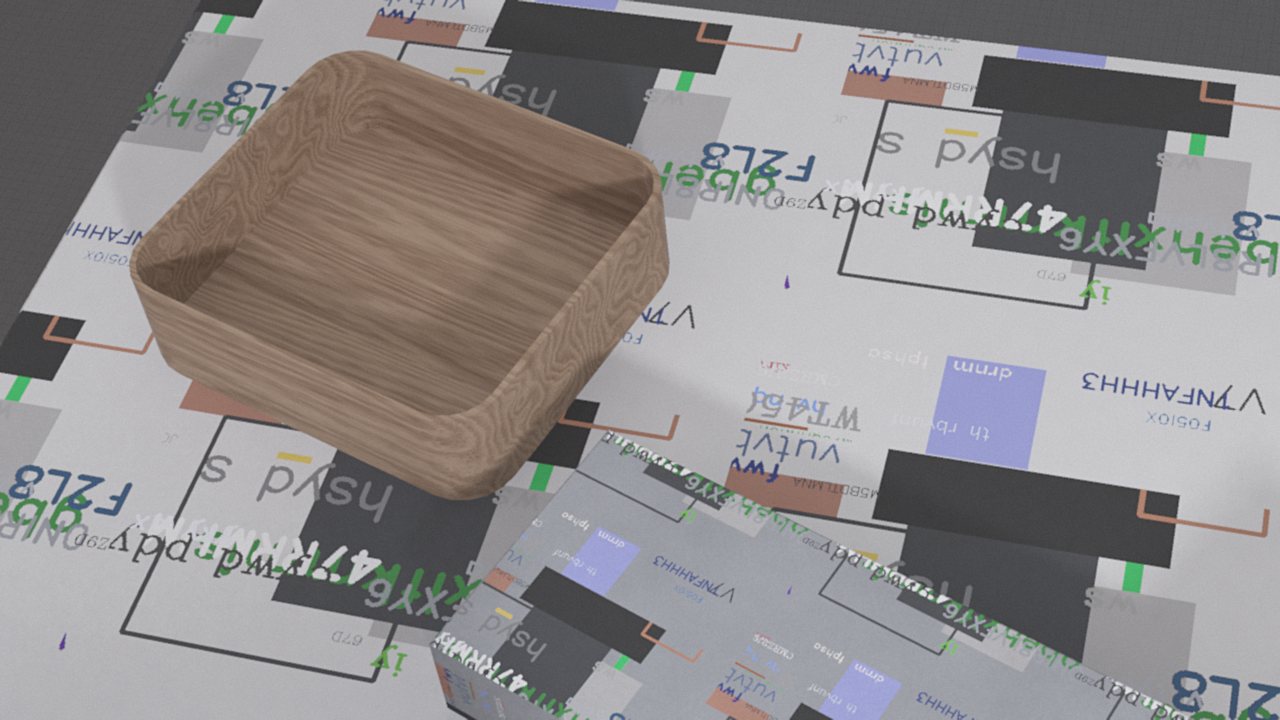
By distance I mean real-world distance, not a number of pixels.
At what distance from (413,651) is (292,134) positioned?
190 mm

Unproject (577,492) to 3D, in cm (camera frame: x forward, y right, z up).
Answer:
(58.0, -1.7, -3.6)

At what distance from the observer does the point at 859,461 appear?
0.62 meters

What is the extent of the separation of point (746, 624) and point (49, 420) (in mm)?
237

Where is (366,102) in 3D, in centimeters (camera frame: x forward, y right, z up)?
(71.1, -9.0, 8.5)

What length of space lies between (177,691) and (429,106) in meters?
0.21

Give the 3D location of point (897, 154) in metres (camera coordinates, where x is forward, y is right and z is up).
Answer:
(0.698, 0.083, 0.066)

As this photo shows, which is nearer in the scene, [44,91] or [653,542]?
[653,542]

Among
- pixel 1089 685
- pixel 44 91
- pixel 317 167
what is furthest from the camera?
pixel 44 91

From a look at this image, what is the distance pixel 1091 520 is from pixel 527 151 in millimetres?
212

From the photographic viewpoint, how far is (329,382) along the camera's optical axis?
61.1 centimetres

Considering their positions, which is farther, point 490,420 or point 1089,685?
point 490,420

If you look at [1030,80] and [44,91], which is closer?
[1030,80]

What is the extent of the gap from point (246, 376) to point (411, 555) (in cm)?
7.6

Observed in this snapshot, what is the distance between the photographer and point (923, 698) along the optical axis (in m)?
0.53

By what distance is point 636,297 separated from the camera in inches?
25.80

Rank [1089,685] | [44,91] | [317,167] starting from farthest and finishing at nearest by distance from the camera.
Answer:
[44,91] → [317,167] → [1089,685]

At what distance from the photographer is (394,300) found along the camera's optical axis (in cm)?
67.1

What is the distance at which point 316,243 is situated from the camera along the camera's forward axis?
689 mm

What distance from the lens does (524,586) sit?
0.56 metres

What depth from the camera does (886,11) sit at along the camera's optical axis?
1.87 meters

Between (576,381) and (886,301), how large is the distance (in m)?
0.10

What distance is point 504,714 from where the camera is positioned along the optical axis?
0.56m
